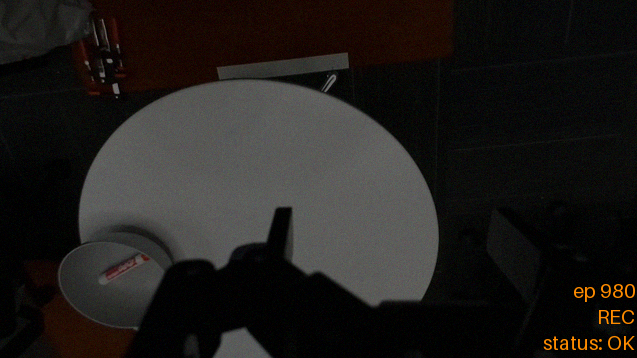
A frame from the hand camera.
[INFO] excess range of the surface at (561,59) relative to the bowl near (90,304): 77.2 centimetres
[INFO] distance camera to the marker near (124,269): 60.3 centimetres
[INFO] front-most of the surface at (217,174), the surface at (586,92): the surface at (217,174)
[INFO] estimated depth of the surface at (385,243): 65.4 centimetres
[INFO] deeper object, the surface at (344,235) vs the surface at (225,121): the surface at (344,235)
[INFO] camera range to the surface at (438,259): 178.7 centimetres
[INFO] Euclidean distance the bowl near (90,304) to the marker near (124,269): 9.1 centimetres
